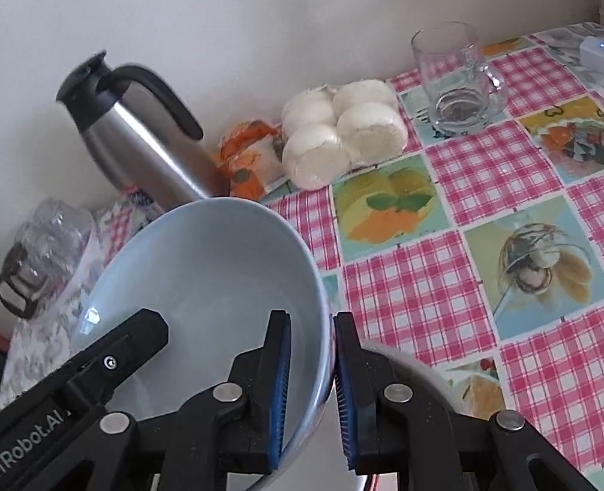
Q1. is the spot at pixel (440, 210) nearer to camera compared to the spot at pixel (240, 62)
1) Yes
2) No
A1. 1

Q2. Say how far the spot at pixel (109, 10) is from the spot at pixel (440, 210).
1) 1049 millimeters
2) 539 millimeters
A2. 2

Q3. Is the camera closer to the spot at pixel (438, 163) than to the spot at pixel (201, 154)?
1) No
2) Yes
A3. 2

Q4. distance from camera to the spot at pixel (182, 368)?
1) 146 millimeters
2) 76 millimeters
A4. 1

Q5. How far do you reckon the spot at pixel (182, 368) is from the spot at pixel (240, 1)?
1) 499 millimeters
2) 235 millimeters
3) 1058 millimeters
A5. 1

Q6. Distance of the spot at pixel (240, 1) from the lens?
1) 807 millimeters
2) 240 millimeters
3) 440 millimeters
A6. 3

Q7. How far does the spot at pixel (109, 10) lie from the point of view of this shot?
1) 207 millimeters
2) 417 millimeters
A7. 2

